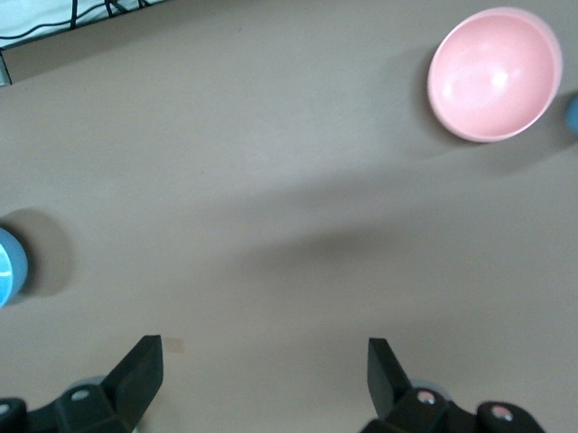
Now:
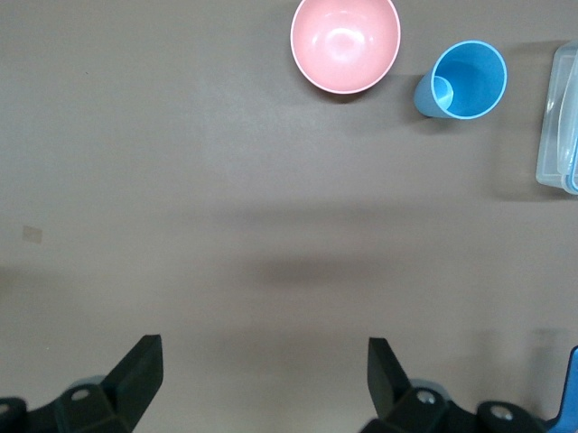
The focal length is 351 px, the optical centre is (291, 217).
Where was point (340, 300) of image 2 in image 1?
[515, 356]
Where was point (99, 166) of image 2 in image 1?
[231, 264]
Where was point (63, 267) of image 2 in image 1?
[209, 372]
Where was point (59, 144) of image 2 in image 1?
[186, 250]
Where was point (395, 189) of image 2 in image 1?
[559, 224]
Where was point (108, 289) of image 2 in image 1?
[259, 386]
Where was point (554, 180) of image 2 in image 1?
out of view
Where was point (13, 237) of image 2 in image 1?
hidden
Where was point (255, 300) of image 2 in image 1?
[419, 372]
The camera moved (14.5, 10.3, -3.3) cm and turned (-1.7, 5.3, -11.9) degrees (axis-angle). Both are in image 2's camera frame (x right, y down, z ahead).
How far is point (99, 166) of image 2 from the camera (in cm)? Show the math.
Same point in image 1: (231, 264)
Lens distortion: small
With the camera's turn undone = (231, 264) rotated by (1.7, -5.3, 11.9) degrees = (190, 237)
Parallax in x = 190 - 99 = 91 px
Pixels from centre = 190 - 291 = -101 px
Depth = (focal length · move right - pixels from centre · move ahead) / parallax = (351 · 14.5 - (-101) · (-3.3)) / 91 = (5089.5 - 333.3) / 91 = 4756.2 / 91 = 52.3 cm
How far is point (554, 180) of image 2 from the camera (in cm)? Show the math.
Same point in image 1: out of view, so can't triangulate
Depth ≈ 46.9 cm
